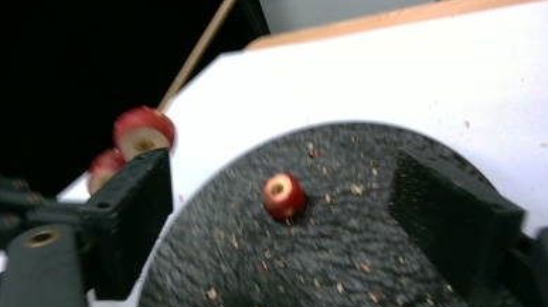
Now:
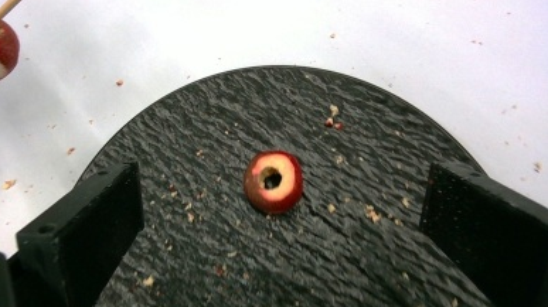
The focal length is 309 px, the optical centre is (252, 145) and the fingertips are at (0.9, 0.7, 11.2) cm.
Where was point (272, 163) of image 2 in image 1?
[276, 180]
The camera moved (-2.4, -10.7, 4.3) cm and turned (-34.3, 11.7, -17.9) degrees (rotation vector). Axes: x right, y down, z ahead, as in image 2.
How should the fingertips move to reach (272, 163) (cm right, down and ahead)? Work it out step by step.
Same point in image 1: (276, 180)
Lens distortion: small
Corrected for the turn = (276, 180) rotated by (34.3, -11.7, 17.9) degrees = (230, -20)
Shift in y = -20 - 163 = -183 px
Pixels from centre = -20 - 145 = -165 px
Depth = (focal length · move down - pixels from centre · move ahead) / shift = (309 · (-10.7) - (-165) · 4.3) / (-183) = (-3306.3 - (-709.5)) / (-183) = -2596.8 / (-183) = 14.2 cm
Right of the camera = (x - centre x) · depth / focal length = (272 - 252) · 14.2 / 309 = 0.9 cm
Down from the camera = (y - centre y) · depth / focal length = (163 - 145) · 14.2 / 309 = 0.8 cm
From the fingertips = (right, down, depth) - fingertips = (0.9, 0.8, 14.2) - (0.9, 0.7, 11.2) = (0.0, 0.1, 3.0) cm
If I closed now, would that point be between the fingertips? no
